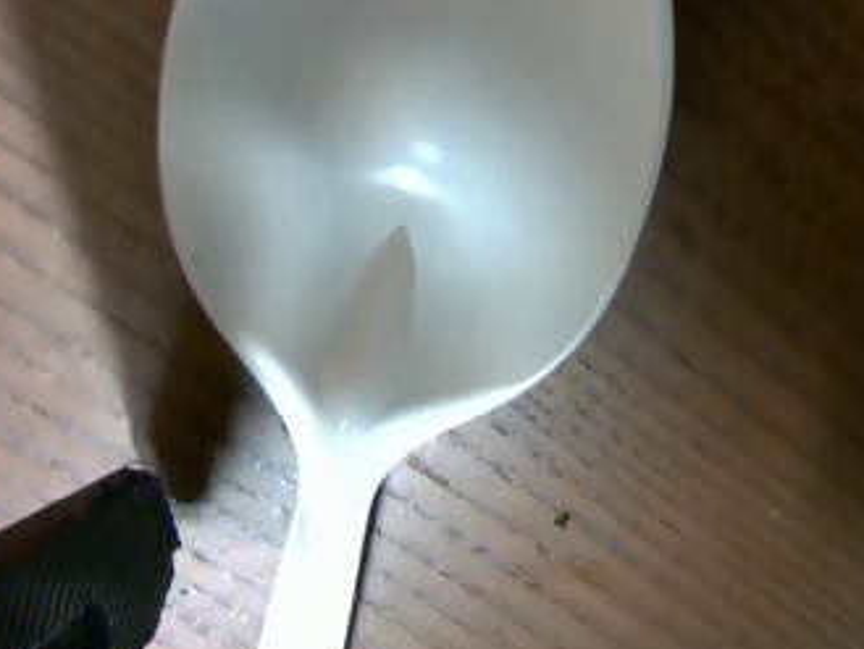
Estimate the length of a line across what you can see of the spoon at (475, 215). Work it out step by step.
True size ≈ 4.2 cm
Endpoints: (169, 215), (642, 215)
Apparent size = 642 − 169 = 473 px
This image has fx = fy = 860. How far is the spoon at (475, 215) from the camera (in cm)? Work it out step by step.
Distance = focal length × true size ÷ apparent size = 860 × 4.2 ÷ 473 = 7.6 cm
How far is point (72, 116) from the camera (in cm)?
7.6
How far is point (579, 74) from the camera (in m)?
0.068
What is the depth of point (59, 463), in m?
0.097
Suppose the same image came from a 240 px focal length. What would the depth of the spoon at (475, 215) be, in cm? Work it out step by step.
Distance = focal length × true size ÷ apparent size = 240 × 4.2 ÷ 473 = 2.1 cm
